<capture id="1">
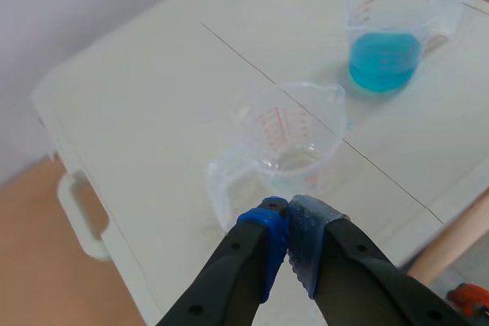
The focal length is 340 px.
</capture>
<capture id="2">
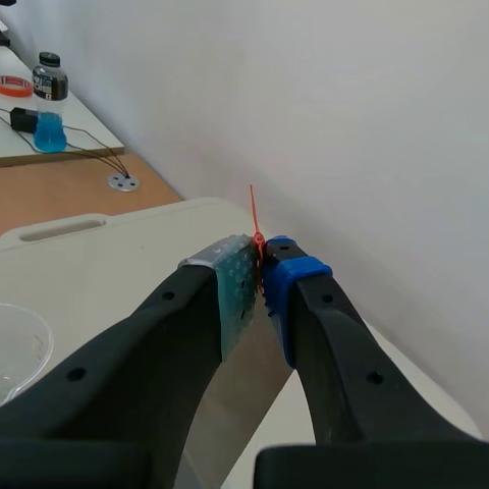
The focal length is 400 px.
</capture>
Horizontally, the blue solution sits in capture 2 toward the left.
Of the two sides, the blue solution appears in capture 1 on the right.
